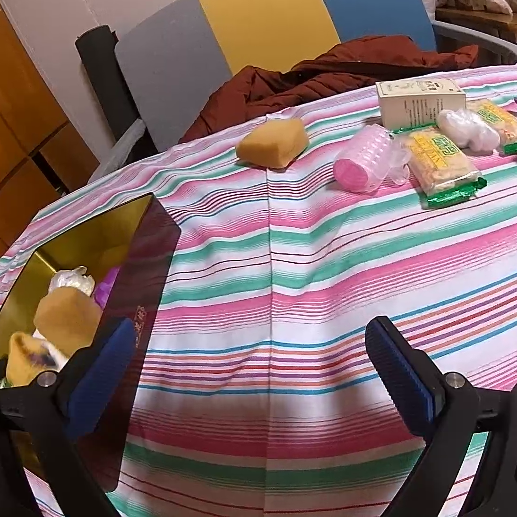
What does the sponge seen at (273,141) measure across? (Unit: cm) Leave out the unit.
7.8
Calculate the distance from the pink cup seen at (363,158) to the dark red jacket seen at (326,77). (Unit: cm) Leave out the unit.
37.3
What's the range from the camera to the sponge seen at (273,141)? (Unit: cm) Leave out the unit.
29.3
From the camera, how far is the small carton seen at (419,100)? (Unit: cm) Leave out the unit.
23.1
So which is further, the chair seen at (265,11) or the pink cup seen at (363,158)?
chair
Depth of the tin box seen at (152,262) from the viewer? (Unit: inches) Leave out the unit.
9.7
